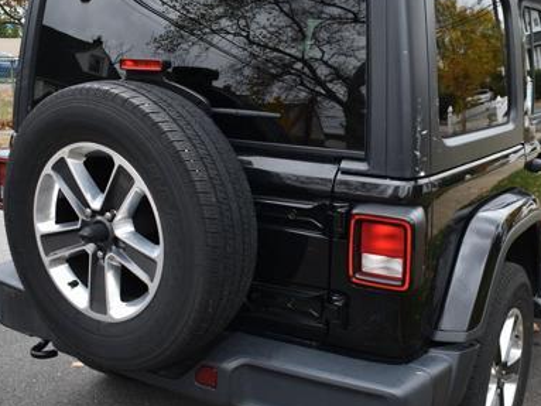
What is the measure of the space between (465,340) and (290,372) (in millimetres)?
613

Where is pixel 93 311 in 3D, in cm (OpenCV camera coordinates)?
(-60, 37, 256)

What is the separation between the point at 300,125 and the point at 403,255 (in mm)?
579

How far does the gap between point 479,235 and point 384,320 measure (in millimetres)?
503

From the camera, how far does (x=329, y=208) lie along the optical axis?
2.39 metres

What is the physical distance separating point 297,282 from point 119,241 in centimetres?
61

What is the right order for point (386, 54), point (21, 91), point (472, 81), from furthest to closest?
point (21, 91) → point (472, 81) → point (386, 54)

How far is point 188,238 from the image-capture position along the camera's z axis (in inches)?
88.5

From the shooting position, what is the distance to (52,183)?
2594 mm

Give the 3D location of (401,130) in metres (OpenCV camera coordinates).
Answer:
(0.41, -0.23, 2.27)

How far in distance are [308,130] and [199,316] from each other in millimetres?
716

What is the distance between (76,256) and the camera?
8.74ft

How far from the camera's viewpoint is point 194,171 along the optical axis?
7.39 feet

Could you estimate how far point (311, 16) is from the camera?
2437 millimetres

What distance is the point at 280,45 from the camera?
8.22ft

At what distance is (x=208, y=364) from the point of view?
8.24 ft

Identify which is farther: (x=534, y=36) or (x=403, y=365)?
(x=534, y=36)

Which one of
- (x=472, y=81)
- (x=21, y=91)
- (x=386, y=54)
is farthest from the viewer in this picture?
(x=21, y=91)

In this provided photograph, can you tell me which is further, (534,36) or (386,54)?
(534,36)

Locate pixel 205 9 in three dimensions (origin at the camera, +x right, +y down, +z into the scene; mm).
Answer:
(-230, -692, 2649)

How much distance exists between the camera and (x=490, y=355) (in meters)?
2.61

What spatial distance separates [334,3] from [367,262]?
852mm

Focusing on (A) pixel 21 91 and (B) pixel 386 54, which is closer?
(B) pixel 386 54
